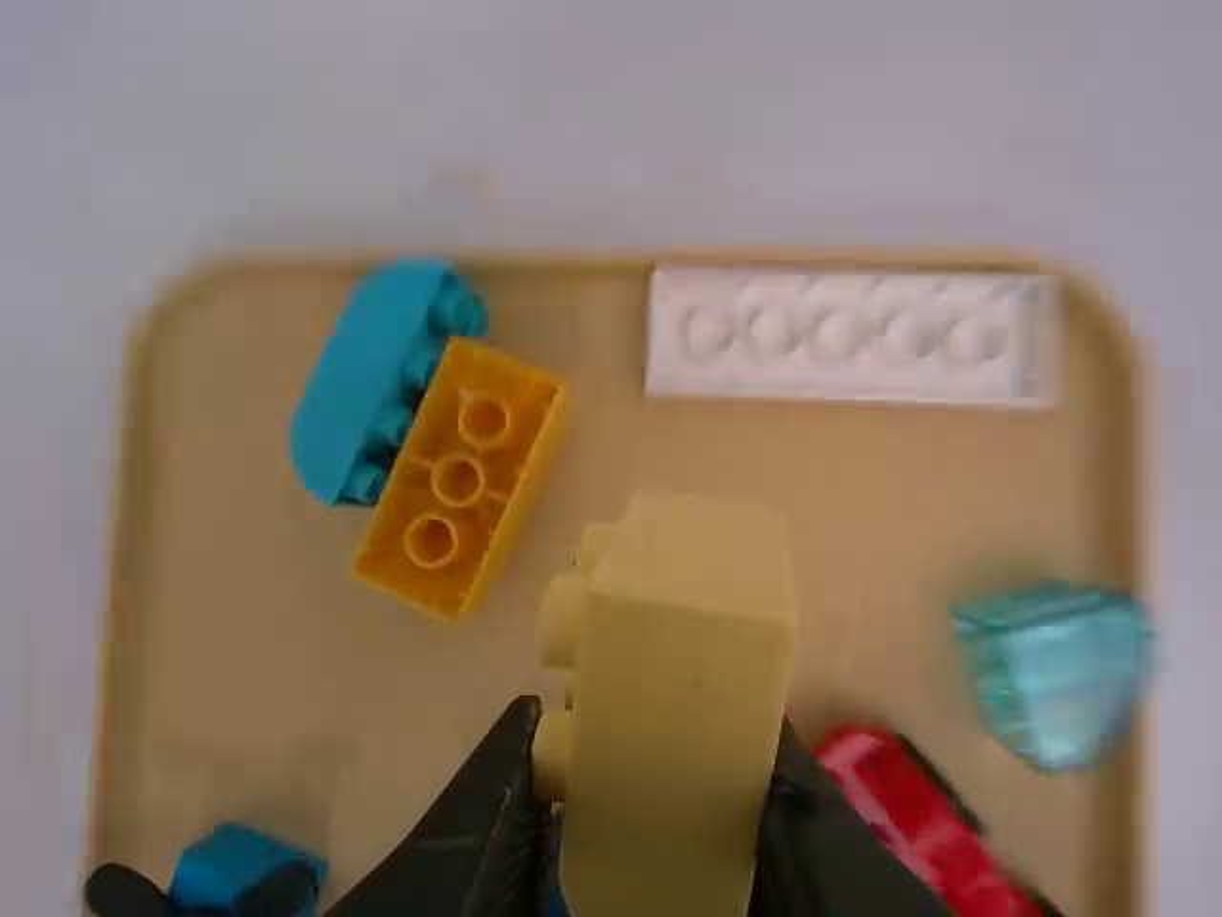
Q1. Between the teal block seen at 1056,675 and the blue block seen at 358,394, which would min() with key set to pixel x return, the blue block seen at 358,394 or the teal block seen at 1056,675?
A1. the blue block

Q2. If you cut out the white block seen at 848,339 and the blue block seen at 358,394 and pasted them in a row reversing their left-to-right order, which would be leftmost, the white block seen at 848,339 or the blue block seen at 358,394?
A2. the white block

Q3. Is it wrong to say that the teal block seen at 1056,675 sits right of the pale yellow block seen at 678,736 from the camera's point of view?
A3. no

